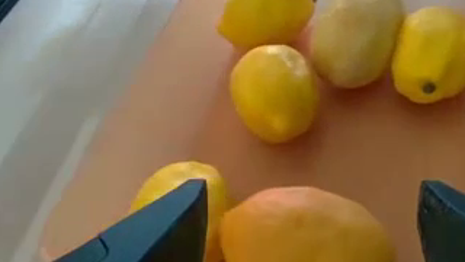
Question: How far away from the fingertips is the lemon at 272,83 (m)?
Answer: 0.153 m

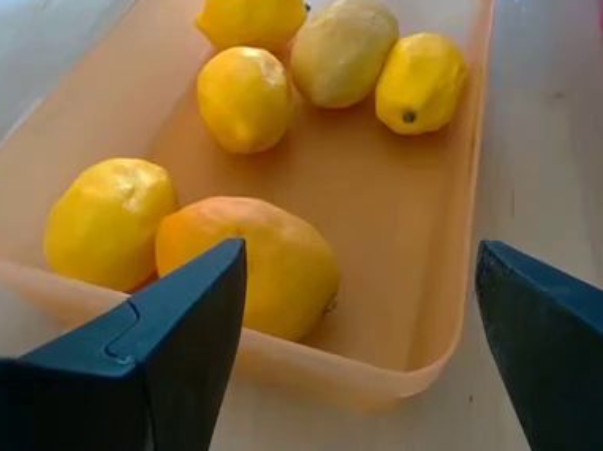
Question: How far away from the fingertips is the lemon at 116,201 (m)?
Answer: 0.130 m

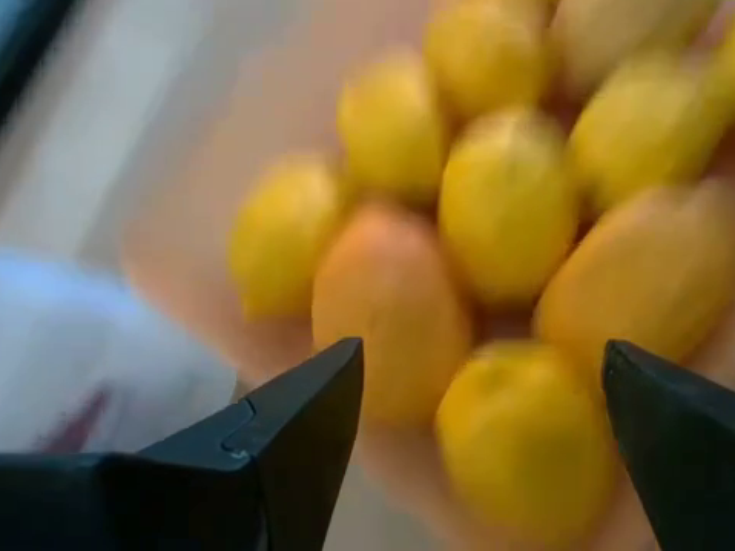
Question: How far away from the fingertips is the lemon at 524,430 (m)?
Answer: 0.034 m

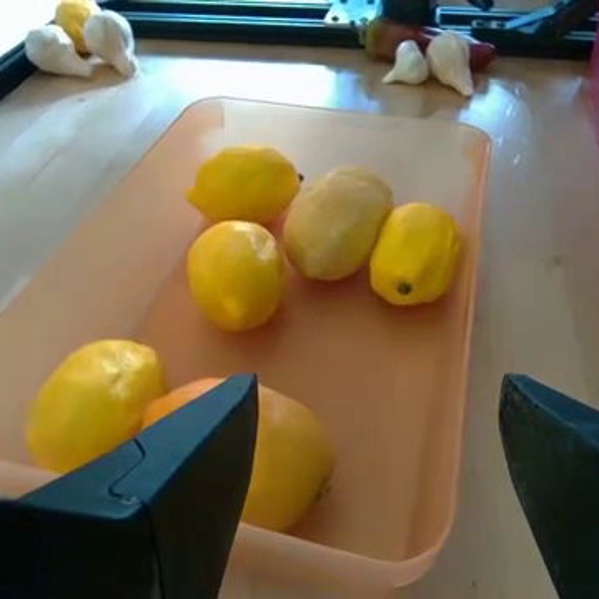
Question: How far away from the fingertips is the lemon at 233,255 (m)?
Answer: 0.174 m

